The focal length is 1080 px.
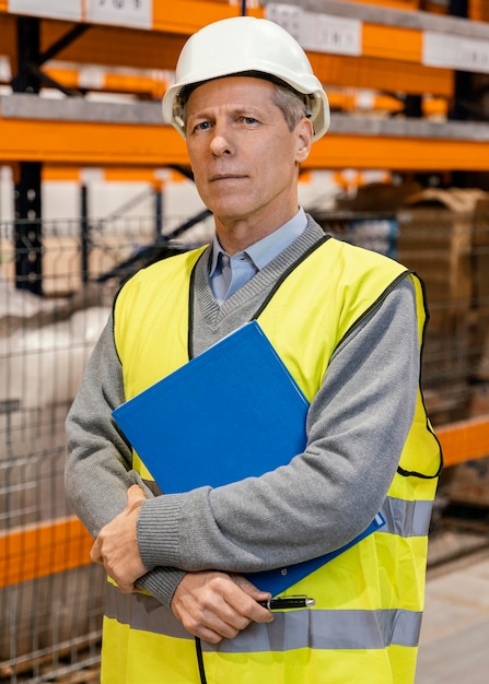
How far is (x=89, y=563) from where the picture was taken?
12.0 ft

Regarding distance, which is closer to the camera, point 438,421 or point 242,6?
point 242,6

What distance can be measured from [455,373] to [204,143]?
3433 mm

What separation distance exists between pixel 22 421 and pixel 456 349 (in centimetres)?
237

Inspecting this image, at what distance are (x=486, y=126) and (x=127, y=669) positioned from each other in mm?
3441

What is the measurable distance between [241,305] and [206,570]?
1.52ft

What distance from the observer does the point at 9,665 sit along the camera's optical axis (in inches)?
142

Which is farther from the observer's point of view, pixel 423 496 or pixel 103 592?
pixel 103 592

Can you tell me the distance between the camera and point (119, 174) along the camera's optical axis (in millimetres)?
10555

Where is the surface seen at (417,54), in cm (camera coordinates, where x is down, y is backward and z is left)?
(-117, -437, -70)

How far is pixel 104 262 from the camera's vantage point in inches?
452

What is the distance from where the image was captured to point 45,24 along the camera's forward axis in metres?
4.62

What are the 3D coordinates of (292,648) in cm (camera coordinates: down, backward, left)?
(52, -182, -8)

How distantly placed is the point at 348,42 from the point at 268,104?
2.29m

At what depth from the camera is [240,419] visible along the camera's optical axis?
1.80 metres

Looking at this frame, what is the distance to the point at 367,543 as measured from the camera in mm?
1853

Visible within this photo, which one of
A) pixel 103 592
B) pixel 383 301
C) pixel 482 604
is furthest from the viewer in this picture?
pixel 482 604

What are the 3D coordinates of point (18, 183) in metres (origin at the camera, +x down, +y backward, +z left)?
(-0.67, -4.55, 0.96)

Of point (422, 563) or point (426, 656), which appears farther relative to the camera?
point (426, 656)

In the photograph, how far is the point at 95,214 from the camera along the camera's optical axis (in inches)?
613

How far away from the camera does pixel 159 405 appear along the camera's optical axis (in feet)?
5.97

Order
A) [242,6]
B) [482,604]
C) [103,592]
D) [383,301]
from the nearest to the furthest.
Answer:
[383,301] → [242,6] → [103,592] → [482,604]

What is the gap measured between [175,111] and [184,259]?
0.29 metres
